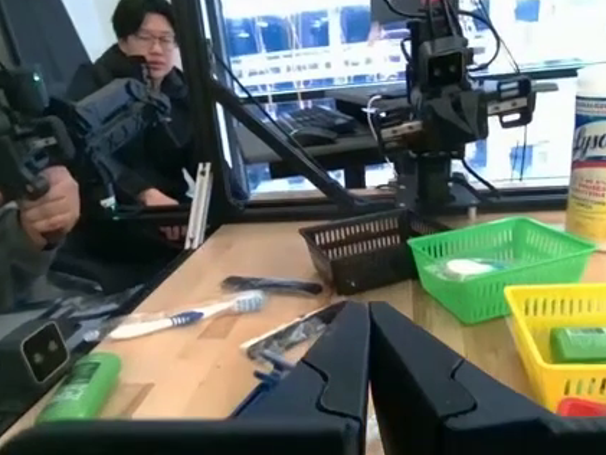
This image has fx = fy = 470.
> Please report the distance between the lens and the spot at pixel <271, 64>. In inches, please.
around 139in
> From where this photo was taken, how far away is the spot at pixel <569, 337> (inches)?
around 14in
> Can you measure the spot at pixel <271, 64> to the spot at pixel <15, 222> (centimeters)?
around 323cm
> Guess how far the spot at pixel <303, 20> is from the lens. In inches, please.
around 134in
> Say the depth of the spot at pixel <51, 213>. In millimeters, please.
around 521mm
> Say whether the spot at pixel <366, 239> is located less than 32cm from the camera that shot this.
no
